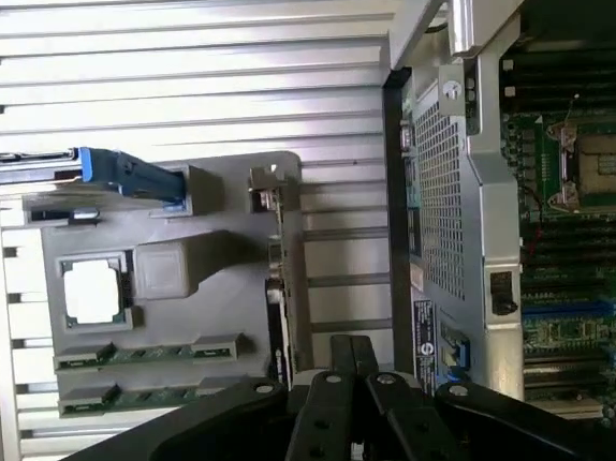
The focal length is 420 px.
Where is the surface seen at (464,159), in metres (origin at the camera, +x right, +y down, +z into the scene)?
(0.076, -0.035, 0.203)

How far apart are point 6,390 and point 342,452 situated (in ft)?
1.333

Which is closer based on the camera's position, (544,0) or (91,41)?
(544,0)

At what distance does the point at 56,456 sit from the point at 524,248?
1.430 ft

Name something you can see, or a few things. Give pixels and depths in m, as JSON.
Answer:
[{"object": "edge-on gpu", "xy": [277, 293], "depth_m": 0.280}]

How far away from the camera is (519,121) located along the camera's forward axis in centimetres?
33.1

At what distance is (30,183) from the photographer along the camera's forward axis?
7.95 inches

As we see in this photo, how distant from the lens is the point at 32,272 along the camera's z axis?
0.361m

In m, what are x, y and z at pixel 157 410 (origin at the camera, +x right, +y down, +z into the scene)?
(-0.129, 0.154, 0.362)

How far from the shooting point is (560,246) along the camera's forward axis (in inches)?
13.09

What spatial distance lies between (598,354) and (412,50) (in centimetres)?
28.5

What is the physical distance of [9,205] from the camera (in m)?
0.359

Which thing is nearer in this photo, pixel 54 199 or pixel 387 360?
pixel 54 199

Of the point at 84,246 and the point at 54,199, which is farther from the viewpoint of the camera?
the point at 84,246

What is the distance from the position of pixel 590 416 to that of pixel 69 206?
42.9 cm

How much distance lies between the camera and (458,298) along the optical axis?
0.733 feet

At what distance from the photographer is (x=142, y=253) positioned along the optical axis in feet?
0.702

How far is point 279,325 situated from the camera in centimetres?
28.0
